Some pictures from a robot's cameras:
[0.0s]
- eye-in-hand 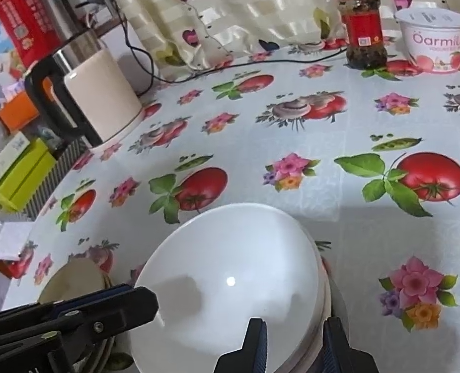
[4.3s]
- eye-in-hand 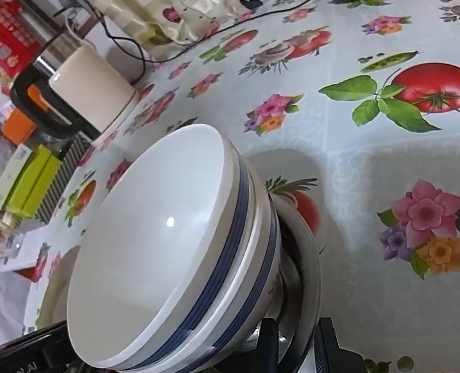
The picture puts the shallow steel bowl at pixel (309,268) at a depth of 4.8 in.
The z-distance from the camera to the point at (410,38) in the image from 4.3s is 9.2 in.
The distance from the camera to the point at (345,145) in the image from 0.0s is 12.2 in.
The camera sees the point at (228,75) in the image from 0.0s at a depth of 23.4 in.
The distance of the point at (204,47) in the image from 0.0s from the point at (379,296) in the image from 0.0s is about 23.9 in.
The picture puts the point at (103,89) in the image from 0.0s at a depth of 21.0 in.
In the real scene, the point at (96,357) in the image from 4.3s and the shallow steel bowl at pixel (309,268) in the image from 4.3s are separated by 3.9 in, point to point.
